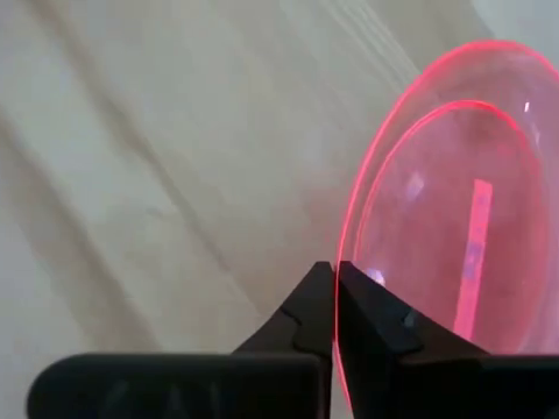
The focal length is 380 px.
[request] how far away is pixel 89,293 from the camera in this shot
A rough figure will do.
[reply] 0.18 m
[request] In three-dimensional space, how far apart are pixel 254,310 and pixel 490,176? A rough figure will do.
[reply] 0.14 m
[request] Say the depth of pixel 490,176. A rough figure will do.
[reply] 0.19 m
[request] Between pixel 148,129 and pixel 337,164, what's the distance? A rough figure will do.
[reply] 0.10 m
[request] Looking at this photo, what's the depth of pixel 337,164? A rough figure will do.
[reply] 0.19 m
